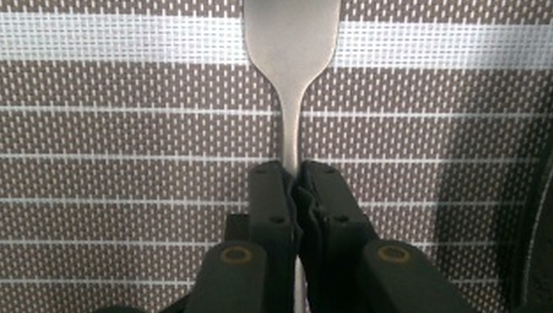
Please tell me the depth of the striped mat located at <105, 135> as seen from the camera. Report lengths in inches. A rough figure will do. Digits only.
4
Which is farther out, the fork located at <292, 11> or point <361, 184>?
point <361, 184>
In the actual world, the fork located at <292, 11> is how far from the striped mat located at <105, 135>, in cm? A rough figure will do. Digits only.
6
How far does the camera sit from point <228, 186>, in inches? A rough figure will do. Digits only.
4
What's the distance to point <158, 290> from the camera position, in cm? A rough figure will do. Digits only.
11
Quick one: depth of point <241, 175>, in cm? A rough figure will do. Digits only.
11
